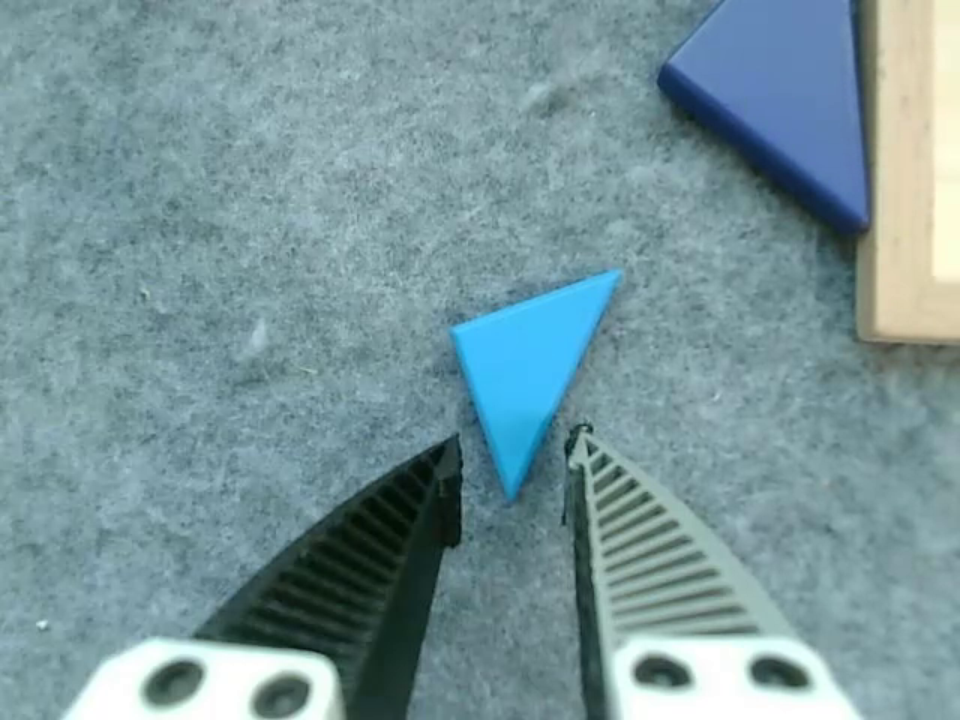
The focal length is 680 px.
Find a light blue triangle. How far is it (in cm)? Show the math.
Pixel: (521, 351)
Edges: (452, 332), (566, 386)
Size in the image = sqrt((566 - 452)^2 + (386 - 332)^2) = 126 px
Physical size ≈ 2.4 cm
Distance from the camera = focal length * physical size / size in the image = 680 * 2.4 / 126 = 13.0 cm
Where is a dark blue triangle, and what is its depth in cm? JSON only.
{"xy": [765, 74], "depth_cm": 12.4}
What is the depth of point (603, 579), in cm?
8.9
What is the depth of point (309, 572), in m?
0.094
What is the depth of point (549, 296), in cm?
12.8
